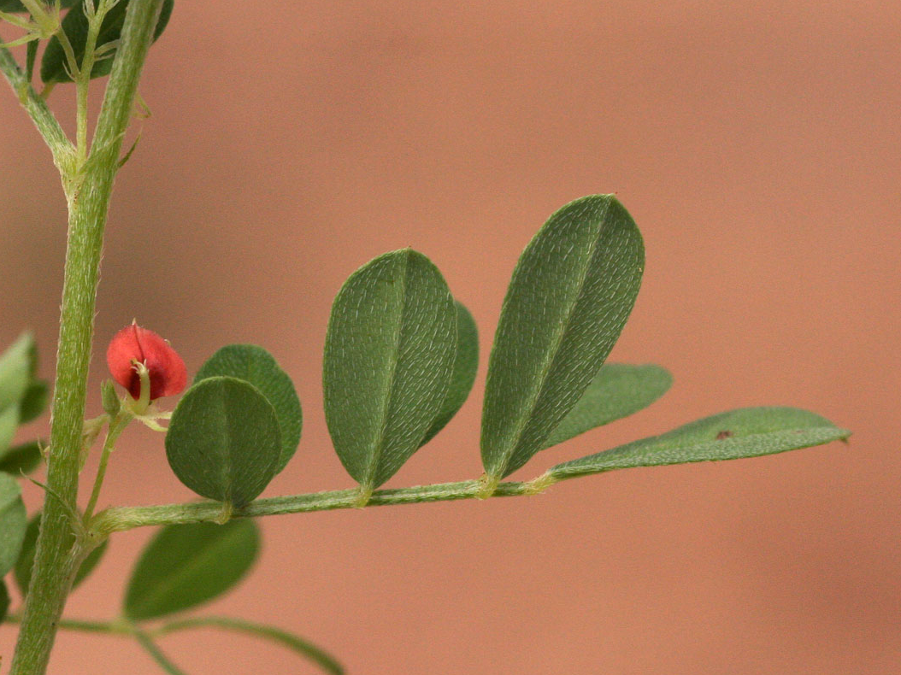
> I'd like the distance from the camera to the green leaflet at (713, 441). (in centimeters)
I'd estimate 9.2 cm.
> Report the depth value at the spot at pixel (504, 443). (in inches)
3.7 in.
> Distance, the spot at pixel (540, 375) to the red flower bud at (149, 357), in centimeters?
About 2.3 cm, straight-line.
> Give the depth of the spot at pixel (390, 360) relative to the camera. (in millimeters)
Roughly 91 mm from the viewpoint.
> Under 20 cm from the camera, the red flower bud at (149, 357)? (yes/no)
yes
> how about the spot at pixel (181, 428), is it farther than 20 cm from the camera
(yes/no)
no
